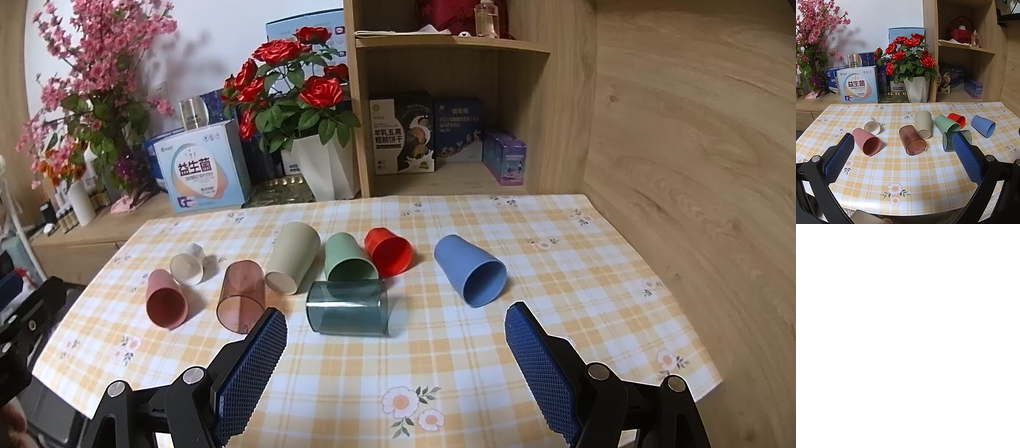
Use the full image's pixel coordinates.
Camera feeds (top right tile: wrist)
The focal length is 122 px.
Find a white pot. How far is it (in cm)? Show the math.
Pixel: (917, 90)
Edge pixels: (906, 89), (928, 89)
Apparent size = 928 − 906 = 22 px
Real size ≈ 13.4 cm
Distance from the camera = focal length × real size ÷ apparent size = 122 × 13.4 ÷ 22 = 74.3 cm
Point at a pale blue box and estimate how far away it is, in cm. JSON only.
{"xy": [859, 85], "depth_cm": 77.6}
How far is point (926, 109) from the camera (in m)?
0.66
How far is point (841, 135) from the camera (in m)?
0.46
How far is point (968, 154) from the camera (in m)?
0.08
